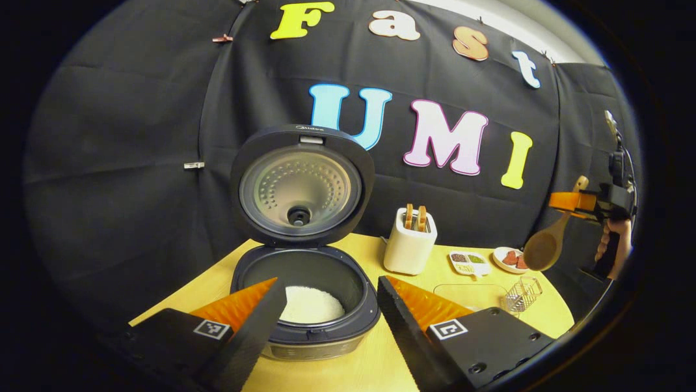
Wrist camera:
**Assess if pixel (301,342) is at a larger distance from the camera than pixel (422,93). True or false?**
false

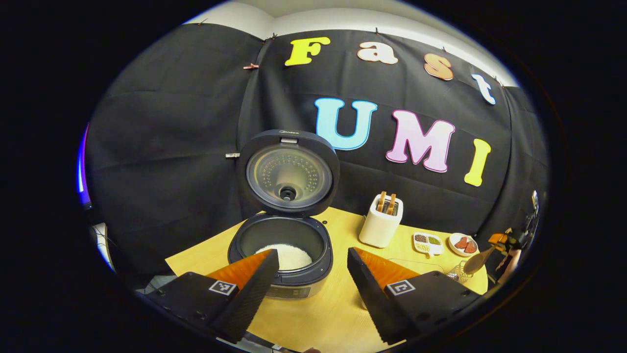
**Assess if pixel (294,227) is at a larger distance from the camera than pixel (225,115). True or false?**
false

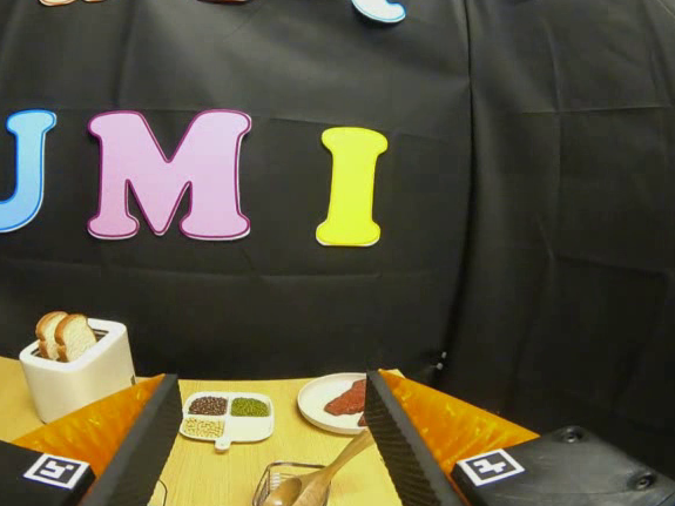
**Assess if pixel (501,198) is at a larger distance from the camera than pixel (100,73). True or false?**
true

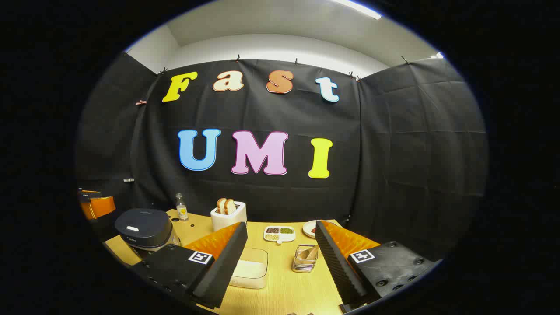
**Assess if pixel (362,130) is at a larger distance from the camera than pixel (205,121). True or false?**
true

